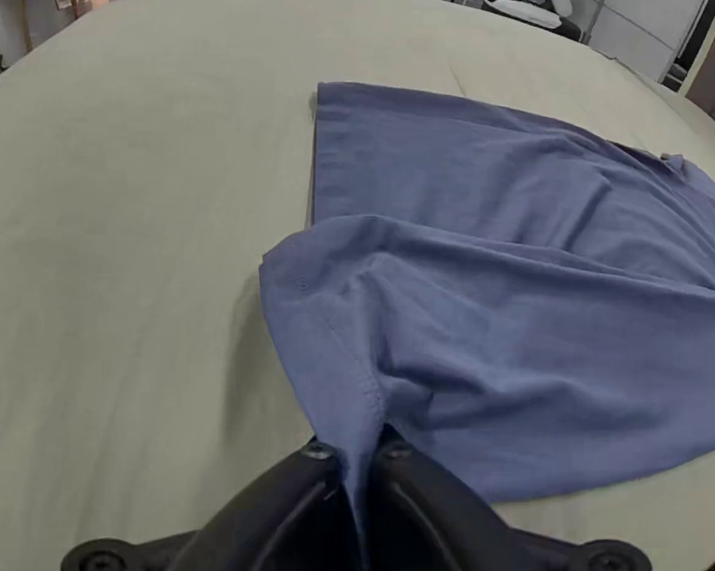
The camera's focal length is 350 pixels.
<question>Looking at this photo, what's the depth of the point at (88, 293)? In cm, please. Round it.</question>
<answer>The camera is 16 cm from the point at (88, 293).</answer>
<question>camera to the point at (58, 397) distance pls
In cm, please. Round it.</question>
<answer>It's about 13 cm away.</answer>
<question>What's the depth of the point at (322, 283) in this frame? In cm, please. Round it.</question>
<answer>It's 17 cm away.</answer>
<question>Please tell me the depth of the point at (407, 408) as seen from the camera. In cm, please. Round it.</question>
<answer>It's 15 cm away.</answer>
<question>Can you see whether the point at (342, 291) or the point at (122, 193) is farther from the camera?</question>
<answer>The point at (122, 193) is the farther one.</answer>
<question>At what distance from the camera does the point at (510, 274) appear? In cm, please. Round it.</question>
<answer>Looks like 20 cm.</answer>
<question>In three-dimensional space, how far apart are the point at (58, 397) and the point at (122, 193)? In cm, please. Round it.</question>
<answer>Roughly 14 cm in a straight line.</answer>
